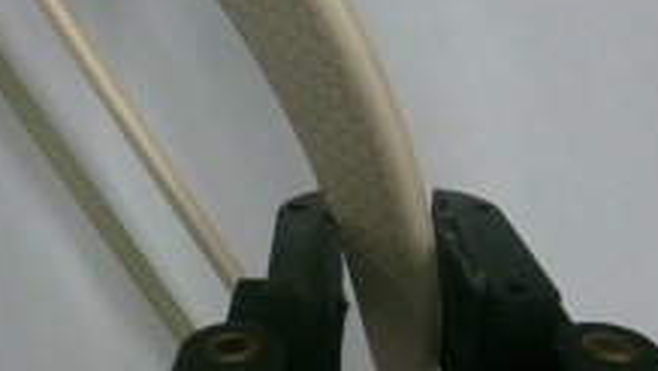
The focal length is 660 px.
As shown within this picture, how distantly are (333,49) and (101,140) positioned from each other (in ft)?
0.430

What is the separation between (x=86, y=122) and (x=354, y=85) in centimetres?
13.4

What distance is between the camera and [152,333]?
0.182m

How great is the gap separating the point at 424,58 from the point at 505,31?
38 millimetres

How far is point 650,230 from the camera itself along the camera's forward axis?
24.2cm

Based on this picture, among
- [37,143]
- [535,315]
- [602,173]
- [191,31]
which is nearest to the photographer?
[535,315]

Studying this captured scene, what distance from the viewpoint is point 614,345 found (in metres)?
0.072

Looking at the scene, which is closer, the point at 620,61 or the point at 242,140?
the point at 242,140

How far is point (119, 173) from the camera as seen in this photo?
191mm

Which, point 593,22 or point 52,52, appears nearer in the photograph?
point 52,52

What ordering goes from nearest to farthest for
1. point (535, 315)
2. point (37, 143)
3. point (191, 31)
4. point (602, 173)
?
point (535, 315), point (37, 143), point (191, 31), point (602, 173)

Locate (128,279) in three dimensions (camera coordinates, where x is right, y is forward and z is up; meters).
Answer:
(-0.056, 0.184, -0.026)

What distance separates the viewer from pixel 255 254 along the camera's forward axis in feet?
0.643

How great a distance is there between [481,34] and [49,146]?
0.153 meters

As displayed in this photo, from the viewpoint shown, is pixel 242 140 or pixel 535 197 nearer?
pixel 242 140

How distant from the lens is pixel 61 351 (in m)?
0.174

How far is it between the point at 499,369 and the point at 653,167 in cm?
20.5

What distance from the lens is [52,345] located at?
0.569 ft

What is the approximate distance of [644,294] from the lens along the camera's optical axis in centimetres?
23.4

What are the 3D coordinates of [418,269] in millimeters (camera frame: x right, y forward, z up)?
(12, 91, -12)

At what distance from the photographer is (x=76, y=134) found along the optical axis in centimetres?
19.0

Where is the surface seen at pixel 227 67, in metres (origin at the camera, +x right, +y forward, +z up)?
(-0.032, 0.210, 0.037)

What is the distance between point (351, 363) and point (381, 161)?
0.125 m
